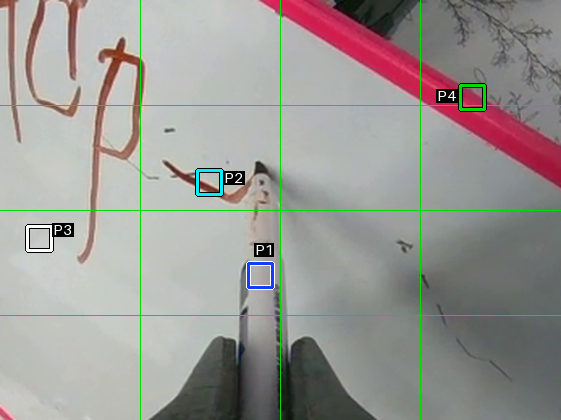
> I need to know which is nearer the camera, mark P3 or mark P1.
Mark P1.
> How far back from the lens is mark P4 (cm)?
Approximately 14.6 cm.
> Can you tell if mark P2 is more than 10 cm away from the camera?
Yep.
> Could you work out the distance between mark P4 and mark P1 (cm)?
Approximately 5.7 cm.
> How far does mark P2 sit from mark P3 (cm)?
Approximately 10.2 cm.
